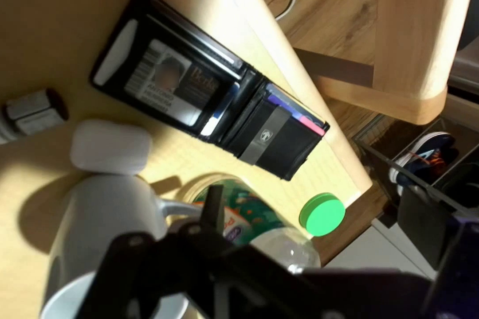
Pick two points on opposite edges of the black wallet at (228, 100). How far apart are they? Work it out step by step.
True size ≈ 22.1 cm
Endpoints: (111, 35), (313, 147)
Size in the image = sqrt((313 - 111)^2 + (147 - 35)^2) = 231 px
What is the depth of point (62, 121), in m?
0.235
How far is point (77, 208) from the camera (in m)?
0.248
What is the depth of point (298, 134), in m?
0.342
